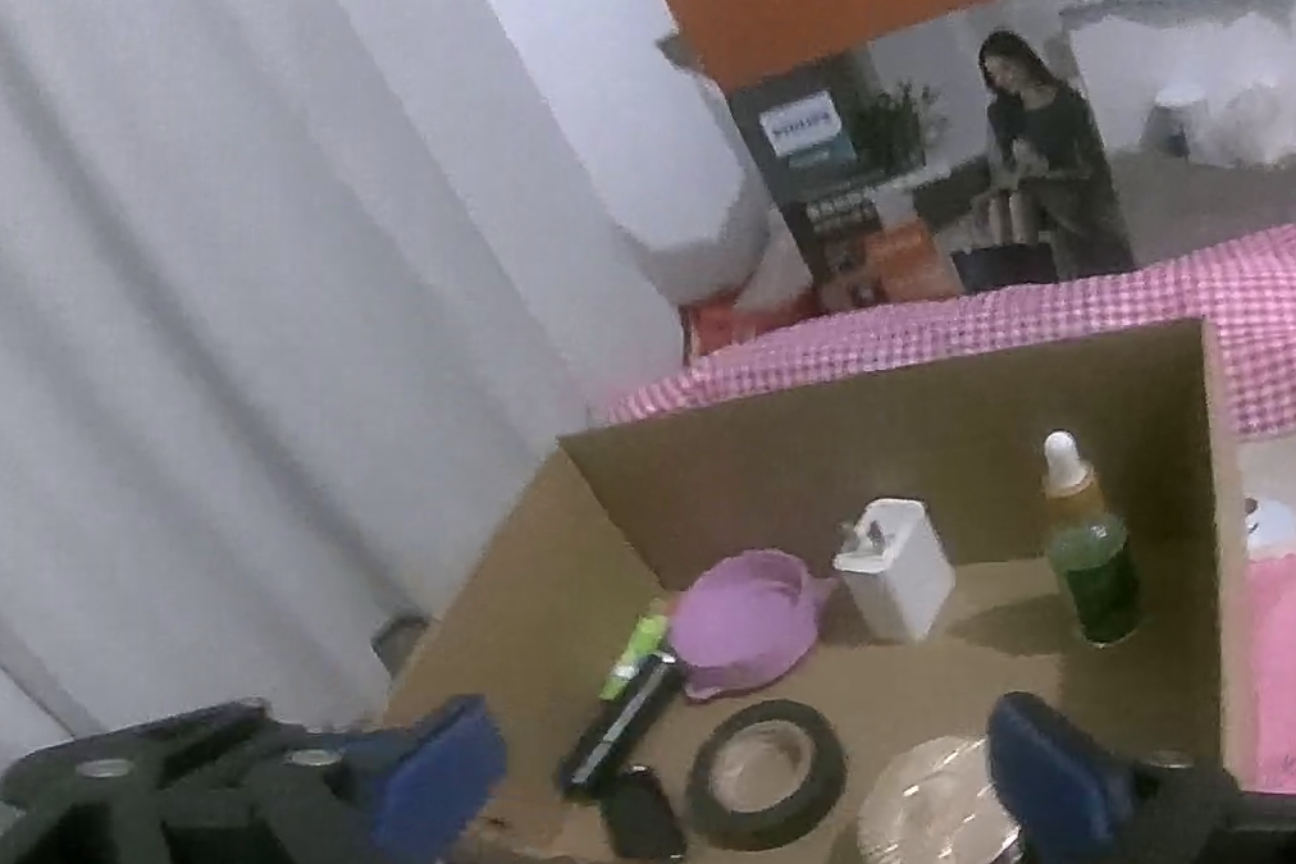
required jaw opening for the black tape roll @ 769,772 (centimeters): 6.6
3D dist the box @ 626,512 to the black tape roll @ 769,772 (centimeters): 14.8
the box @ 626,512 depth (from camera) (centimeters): 46.4
